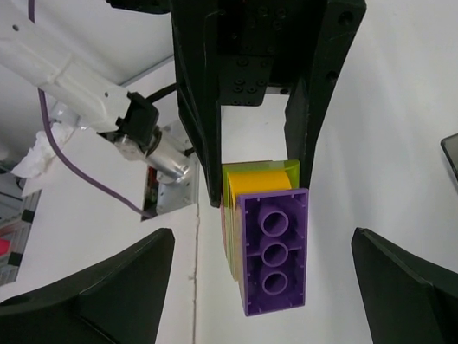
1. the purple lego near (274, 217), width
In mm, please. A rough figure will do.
30 millimeters
